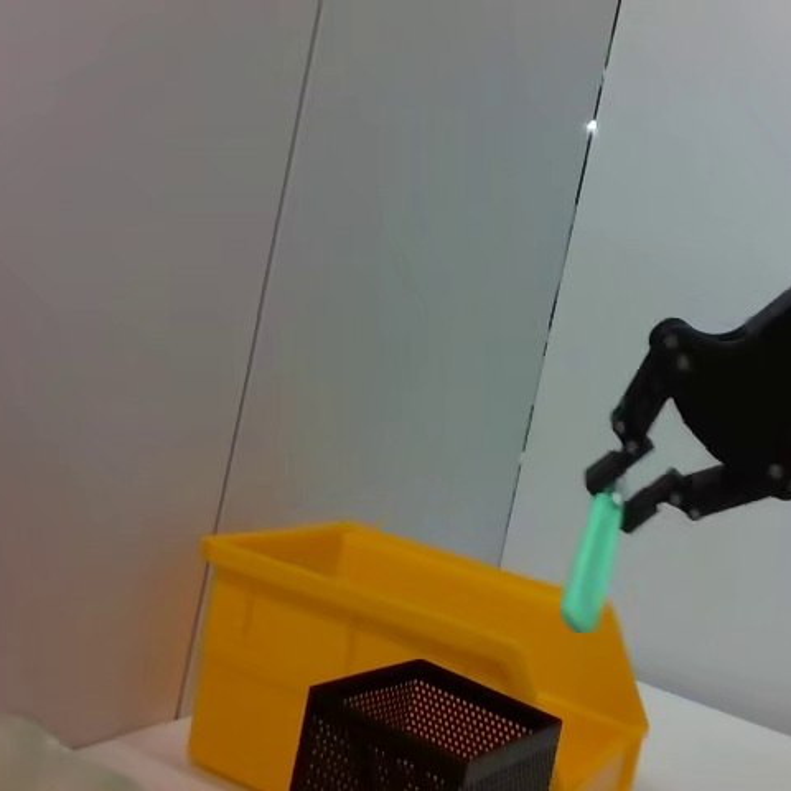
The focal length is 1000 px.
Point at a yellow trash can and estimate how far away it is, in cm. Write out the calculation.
Pixel: (325, 602)
Edges: (203, 657), (625, 657)
Size in the image = 625 − 203 = 422 px
True size ≈ 22.8 cm
Depth = focal length × true size ÷ size in the image = 1000 × 22.8 ÷ 422 = 54.0 cm
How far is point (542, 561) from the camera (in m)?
0.931
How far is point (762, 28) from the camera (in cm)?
86.5
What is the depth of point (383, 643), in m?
0.479
